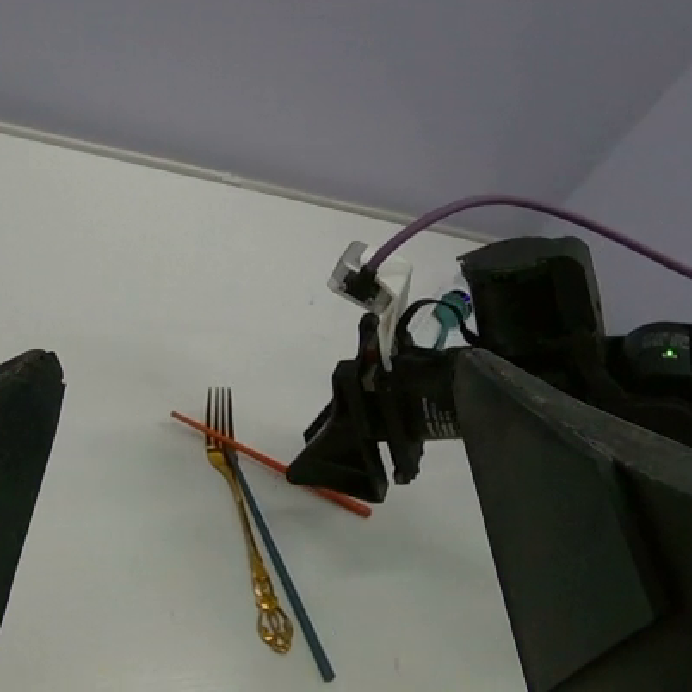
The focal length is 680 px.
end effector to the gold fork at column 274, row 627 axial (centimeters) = 2.6
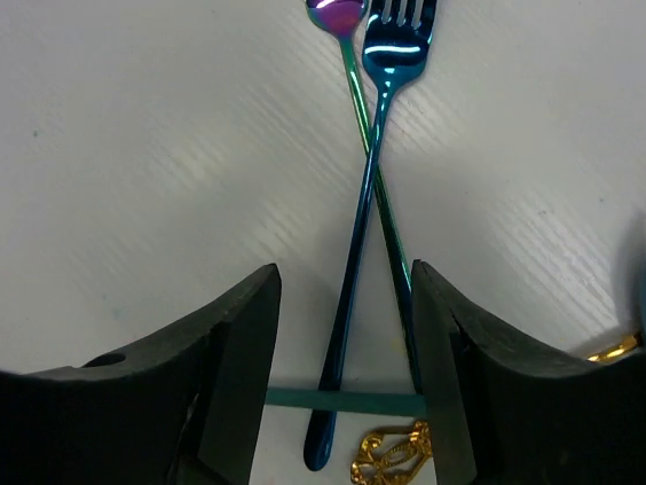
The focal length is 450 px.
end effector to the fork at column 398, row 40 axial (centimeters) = 7.4
